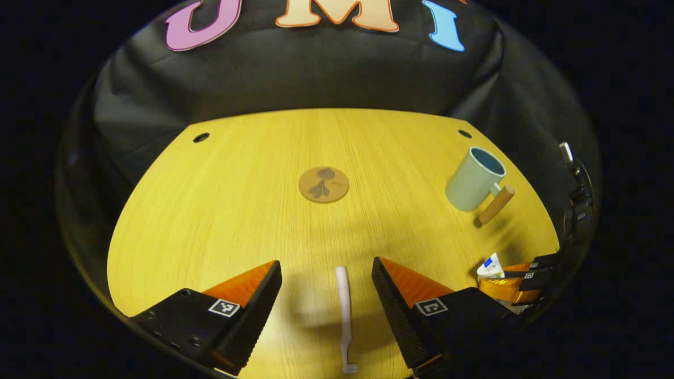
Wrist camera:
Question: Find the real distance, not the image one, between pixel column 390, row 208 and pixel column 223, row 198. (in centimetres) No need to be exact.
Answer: approximately 27 centimeters

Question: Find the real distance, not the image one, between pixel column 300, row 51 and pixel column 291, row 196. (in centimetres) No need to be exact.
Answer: approximately 45 centimeters

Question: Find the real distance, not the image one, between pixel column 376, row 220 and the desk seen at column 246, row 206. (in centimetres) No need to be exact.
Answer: approximately 20 centimeters

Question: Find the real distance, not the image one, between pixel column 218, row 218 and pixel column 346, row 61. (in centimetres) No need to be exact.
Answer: approximately 55 centimeters

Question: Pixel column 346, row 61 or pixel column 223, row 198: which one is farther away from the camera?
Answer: pixel column 346, row 61

